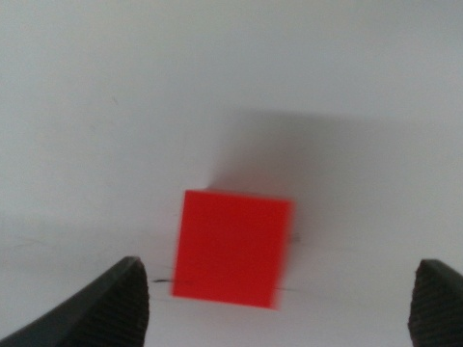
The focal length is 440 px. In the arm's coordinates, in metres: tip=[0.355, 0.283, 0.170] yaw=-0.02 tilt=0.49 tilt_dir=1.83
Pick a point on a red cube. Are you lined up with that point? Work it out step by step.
Red cube: pixel (235, 225)
Spot straight below the gripper: (302, 252)
Error right in the picture ≈ -0.026 m
Error up in the picture ≈ 0.016 m
Picture right, in the arm's axes = (cos(yaw), sin(yaw)) = (cos(-0.02), sin(-0.02)) = (1.000, -0.020)
Picture up, in the arm's axes = (-sin(yaw), cos(yaw)) = (0.020, 1.000)
Move = error right · picture right + error up · picture up = -0.026 · (1.000, -0.020) + 0.016 · (0.020, 1.000) = (-0.026, 0.017) m
Target = tip + move = (0.355, 0.283) + (-0.026, 0.017) = (0.329, 0.300) m
Distance to move = √((-0.026)² + 0.017²) = 0.031 m
Lined up (within 0.02 m)? 0.031 ≥ 0.02, so no
